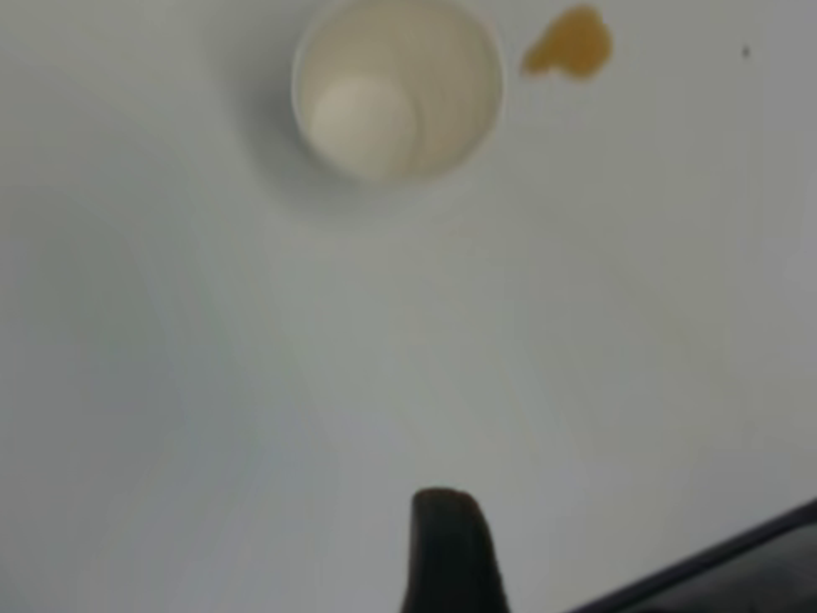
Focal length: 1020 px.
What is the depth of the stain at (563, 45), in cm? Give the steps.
Physical size ≈ 3.6 cm
Opposite edges: (546, 30), (597, 73)
Size in pixels = √((597 − 546)² + (73 − 30)²) = 67 px
Distance = focal length × physical size / size in pixels = 1020 × 3.6 / 67 = 54.8 cm
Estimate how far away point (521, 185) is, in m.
0.558
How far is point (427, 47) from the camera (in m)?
0.549
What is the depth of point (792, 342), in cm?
56.5
